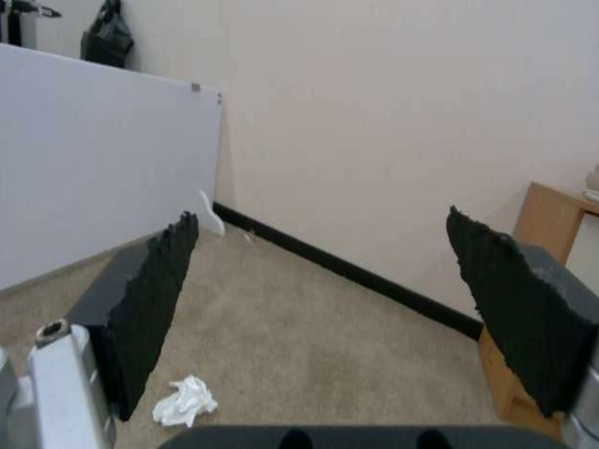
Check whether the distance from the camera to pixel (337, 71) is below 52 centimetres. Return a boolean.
False

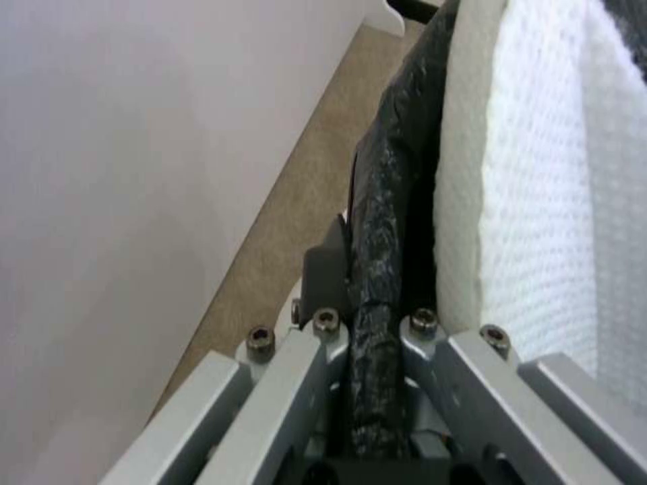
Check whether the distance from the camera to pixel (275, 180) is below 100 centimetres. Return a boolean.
True

